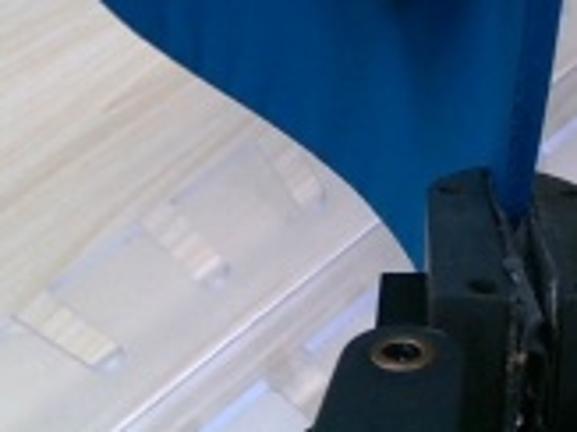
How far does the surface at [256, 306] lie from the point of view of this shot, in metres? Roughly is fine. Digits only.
0.26

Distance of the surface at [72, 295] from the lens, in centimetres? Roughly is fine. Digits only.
22

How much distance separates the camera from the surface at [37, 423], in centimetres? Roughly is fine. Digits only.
24

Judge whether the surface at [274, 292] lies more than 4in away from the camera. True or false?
true

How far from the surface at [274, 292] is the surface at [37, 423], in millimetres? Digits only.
78

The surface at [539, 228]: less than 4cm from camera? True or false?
false

